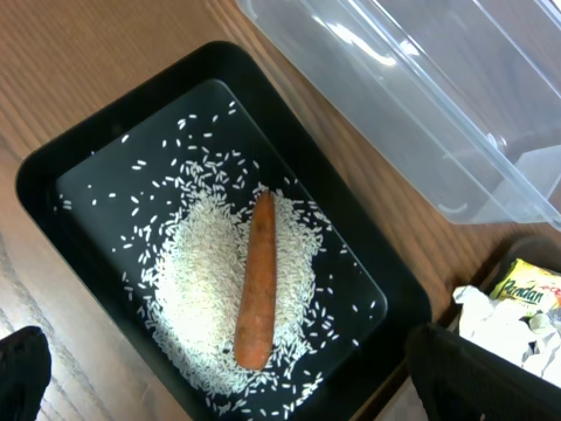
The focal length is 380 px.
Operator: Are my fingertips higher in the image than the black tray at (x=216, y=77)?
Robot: no
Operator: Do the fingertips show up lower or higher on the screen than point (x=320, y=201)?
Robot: lower
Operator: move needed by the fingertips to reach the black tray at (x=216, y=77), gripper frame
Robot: 0.3 in left / 1.3 in up / 9.9 in forward
